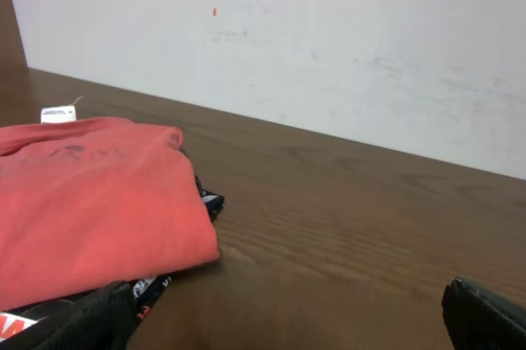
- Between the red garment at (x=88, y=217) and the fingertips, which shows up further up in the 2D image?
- The red garment at (x=88, y=217)
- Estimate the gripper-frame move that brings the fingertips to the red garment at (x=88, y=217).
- 0.143 m left; 0.053 m down; 0.125 m forward
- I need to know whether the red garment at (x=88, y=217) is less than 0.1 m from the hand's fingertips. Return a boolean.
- False
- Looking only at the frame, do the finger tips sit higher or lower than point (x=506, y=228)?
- Lower
